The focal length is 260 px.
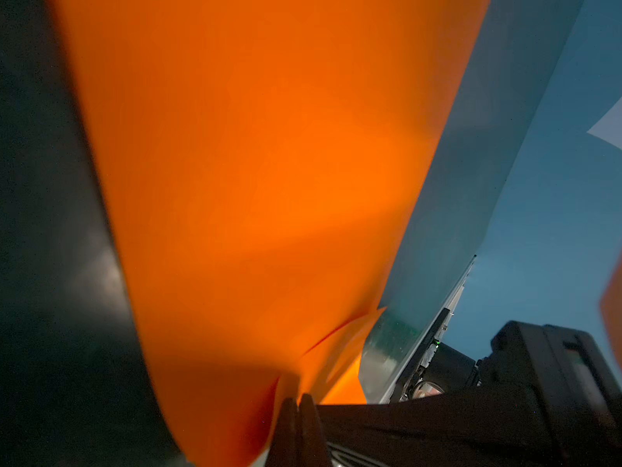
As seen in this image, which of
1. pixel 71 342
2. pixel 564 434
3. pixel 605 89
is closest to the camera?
pixel 71 342

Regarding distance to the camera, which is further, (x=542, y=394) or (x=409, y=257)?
(x=409, y=257)

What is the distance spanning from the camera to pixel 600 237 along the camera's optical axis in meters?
0.454

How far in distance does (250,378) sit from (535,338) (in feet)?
0.364

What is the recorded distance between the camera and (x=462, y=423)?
9.1cm

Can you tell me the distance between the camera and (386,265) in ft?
0.397

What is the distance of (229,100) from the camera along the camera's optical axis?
0.039m

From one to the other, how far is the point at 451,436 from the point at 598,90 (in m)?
0.549

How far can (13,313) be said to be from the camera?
1.08 inches

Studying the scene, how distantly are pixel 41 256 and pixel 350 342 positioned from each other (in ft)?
0.366

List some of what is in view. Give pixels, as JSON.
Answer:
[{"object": "orange paper", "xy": [252, 181]}]

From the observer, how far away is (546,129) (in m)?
0.450

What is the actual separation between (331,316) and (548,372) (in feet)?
0.264

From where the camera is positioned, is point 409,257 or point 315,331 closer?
point 315,331

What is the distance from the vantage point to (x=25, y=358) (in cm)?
2.9

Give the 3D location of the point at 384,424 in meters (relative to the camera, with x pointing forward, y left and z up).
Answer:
(0.098, -0.028, -0.069)

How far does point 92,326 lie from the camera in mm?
34

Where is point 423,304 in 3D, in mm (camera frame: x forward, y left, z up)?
(259, -109, -66)
